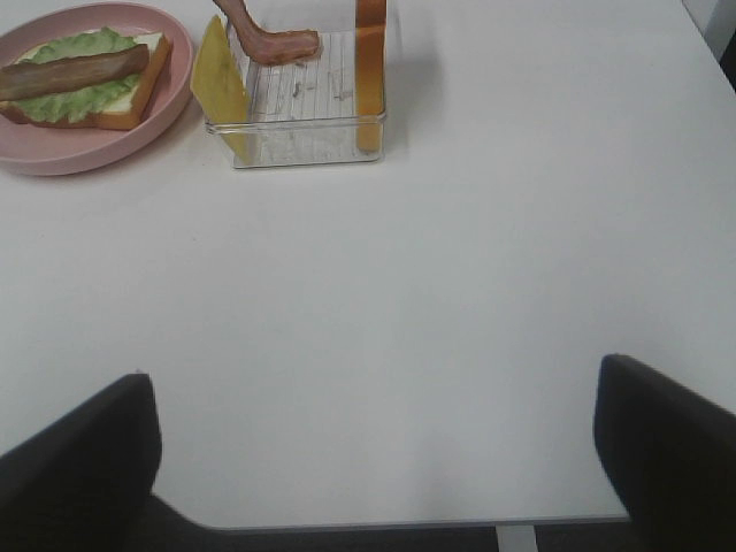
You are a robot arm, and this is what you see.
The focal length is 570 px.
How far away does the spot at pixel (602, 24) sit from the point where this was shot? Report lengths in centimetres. 52.1 centimeters
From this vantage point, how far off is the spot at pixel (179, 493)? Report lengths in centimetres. 31.8 centimeters
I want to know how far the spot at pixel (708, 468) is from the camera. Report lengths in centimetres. 8.5 centimeters
